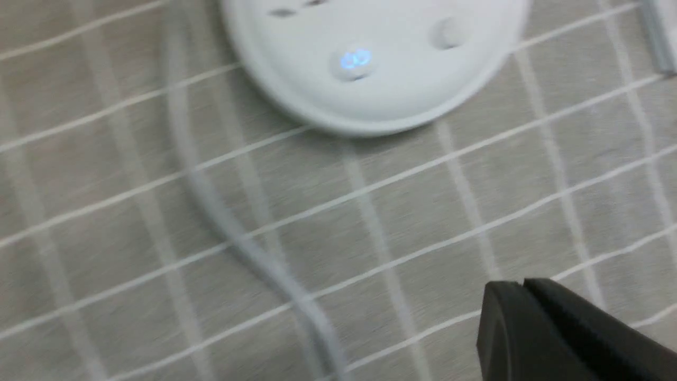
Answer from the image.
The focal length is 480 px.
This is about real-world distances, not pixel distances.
d(pixel (299, 307), pixel (334, 127)):
9.4 cm
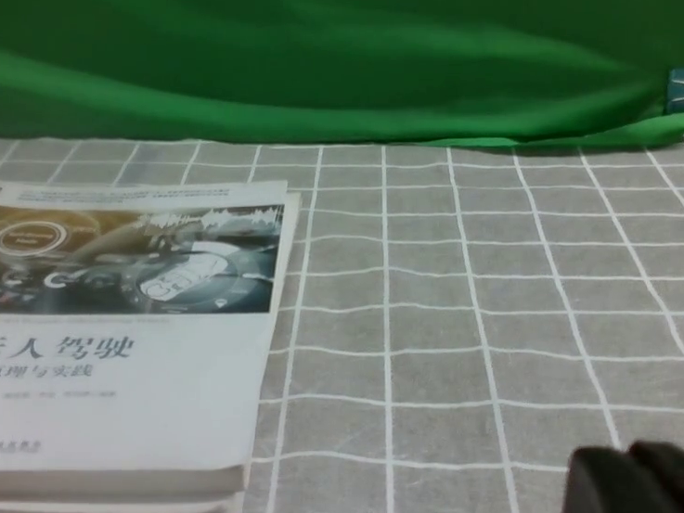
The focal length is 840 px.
d(pixel (241, 374), pixel (455, 130)):
36.5 cm
